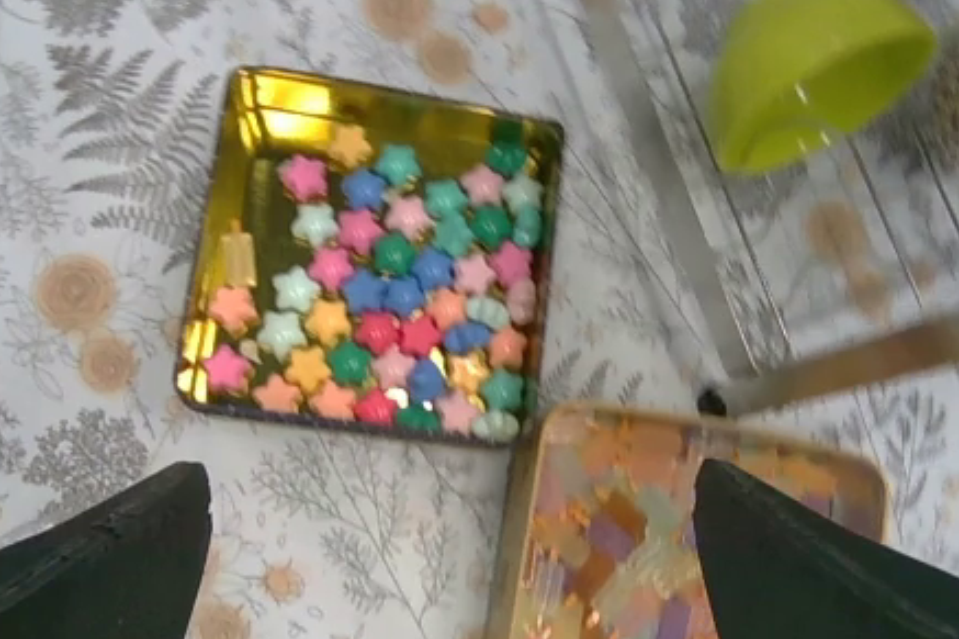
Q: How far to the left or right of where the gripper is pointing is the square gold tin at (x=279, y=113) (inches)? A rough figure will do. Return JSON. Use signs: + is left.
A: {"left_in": 4}
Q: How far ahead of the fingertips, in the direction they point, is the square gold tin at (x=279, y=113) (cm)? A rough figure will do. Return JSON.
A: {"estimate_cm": 31}
